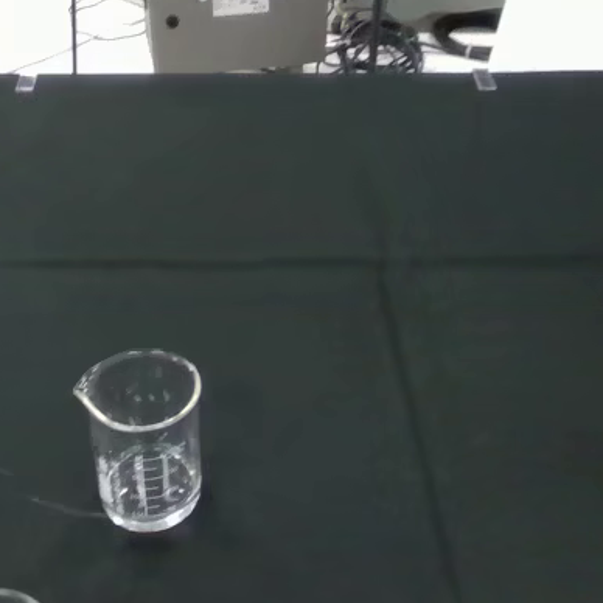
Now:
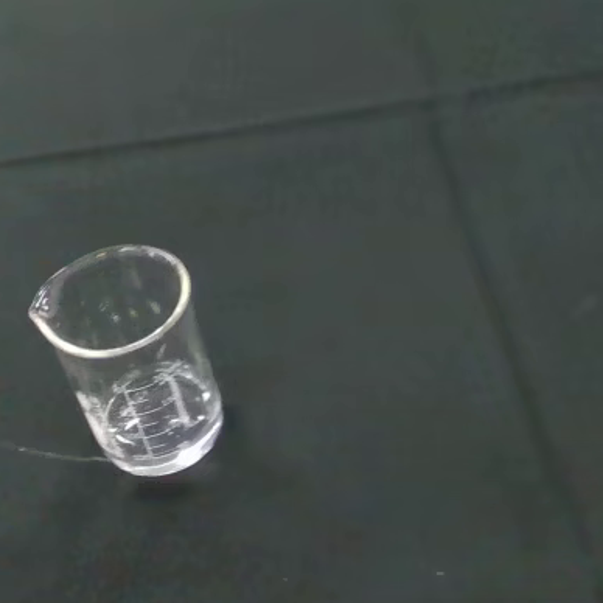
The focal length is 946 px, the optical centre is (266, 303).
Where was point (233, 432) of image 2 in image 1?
[209, 504]
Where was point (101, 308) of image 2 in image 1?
[128, 394]
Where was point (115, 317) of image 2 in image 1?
[138, 402]
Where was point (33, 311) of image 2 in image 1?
[77, 390]
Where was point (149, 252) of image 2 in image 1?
[173, 357]
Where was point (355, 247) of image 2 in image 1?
[311, 370]
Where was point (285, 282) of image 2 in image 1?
[255, 390]
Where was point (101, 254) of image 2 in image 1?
[133, 352]
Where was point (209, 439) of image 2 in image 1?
[189, 506]
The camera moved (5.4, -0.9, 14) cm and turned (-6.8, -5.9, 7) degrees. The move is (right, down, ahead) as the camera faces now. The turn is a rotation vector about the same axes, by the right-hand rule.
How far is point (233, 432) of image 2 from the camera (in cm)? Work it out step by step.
Same point in image 1: (209, 504)
Lens distortion: small
Without the rotation = (209, 504) rotated by (6.8, 5.9, -7) degrees = (324, 389)
Shift in x = 324 − 233 = 91 px
Pixels from centre = 324 − 266 = 58 px
Depth = (focal length × move right − pixels from centre × move ahead) / shift = (946 × 5.4 − 58 × 14) / 91 = (5108.4 − 812) / 91 = 4296.4 / 91 = 47.2 cm
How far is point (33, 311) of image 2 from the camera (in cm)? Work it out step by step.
Same point in image 1: (77, 390)
Lens distortion: small
Without the rotation = (77, 390) rotated by (6.8, 5.9, -7) degrees = (182, 293)
Shift in x = 182 − 33 = 149 px
Pixels from centre = 182 − 266 = -84 px
Depth = (focal length × move right − pixels from centre × move ahead) / shift = (946 × 5.4 − (-84) × 14) / 149 = (5108.4 − (-1176)) / 149 = 6284.4 / 149 = 42.2 cm
